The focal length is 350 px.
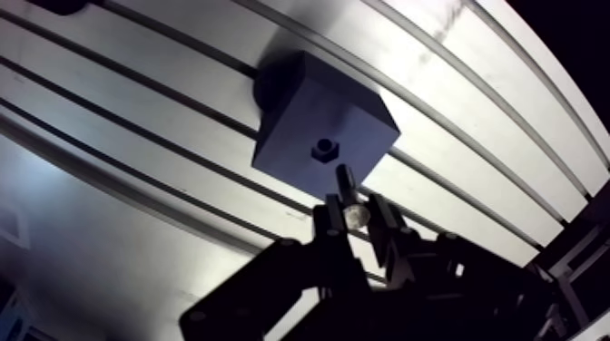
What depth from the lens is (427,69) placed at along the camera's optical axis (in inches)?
10.44

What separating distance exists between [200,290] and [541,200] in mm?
446

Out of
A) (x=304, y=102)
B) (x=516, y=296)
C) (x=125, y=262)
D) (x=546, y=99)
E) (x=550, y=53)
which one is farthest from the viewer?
(x=125, y=262)

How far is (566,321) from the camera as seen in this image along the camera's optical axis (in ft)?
6.091

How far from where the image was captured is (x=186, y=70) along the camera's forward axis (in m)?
0.272

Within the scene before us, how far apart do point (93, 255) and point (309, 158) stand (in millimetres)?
331

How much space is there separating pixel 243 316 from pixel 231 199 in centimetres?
25.6

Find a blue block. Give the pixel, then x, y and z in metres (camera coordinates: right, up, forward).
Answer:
(319,127), at (0.017, 0.030, 0.221)

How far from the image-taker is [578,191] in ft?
1.092

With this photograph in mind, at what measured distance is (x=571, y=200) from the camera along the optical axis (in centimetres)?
34.0

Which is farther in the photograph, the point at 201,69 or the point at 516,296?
the point at 201,69

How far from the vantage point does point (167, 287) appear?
41.6cm

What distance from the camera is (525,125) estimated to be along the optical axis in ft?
0.968

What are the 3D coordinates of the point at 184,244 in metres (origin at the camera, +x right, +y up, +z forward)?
(-0.118, -0.078, 0.367)

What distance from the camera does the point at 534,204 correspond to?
0.344m

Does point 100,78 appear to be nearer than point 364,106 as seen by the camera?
No

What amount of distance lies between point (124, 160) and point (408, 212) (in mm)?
301

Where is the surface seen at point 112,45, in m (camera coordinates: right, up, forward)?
(-0.155, 0.111, 0.257)
